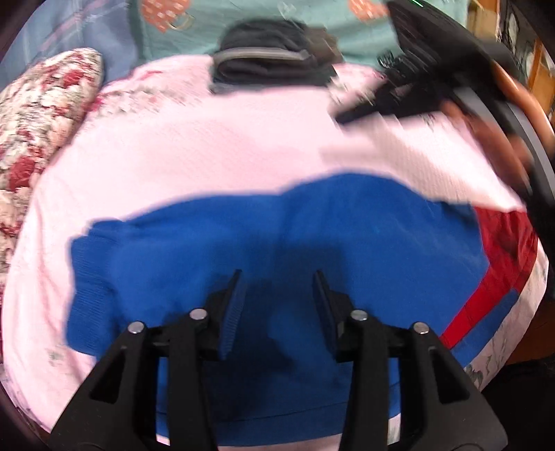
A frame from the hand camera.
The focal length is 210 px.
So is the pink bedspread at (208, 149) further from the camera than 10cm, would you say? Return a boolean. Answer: true
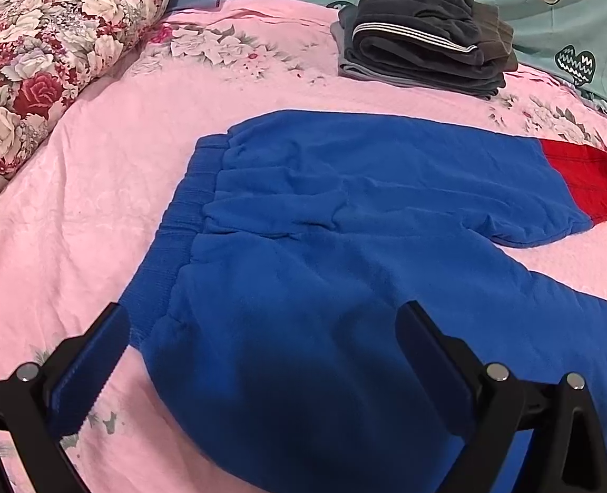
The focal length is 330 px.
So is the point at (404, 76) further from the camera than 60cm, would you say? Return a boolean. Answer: false
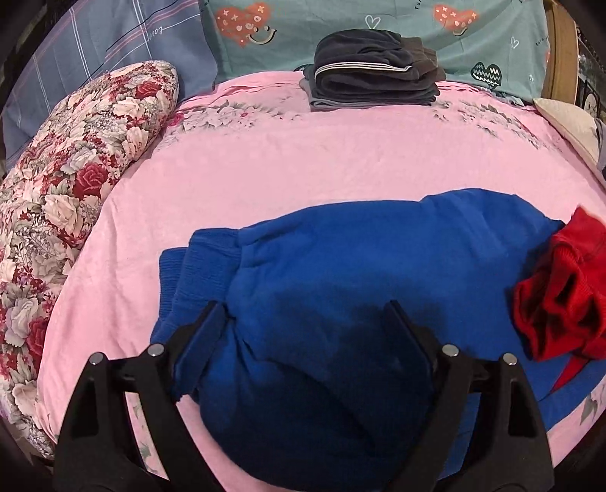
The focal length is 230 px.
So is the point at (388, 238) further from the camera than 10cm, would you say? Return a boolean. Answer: true
